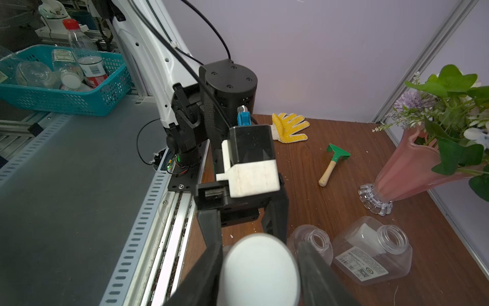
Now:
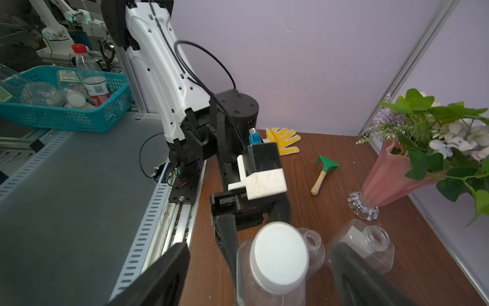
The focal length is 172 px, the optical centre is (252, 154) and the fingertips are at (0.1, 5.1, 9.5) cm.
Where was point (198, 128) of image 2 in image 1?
[188, 107]
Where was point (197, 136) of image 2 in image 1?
[188, 116]
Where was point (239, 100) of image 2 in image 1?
[233, 72]
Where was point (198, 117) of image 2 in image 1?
[189, 94]
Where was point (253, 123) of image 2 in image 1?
[249, 101]
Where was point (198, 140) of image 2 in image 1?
[188, 121]
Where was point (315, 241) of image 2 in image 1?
[322, 241]
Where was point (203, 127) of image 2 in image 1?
[193, 106]
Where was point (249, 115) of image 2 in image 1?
[245, 90]
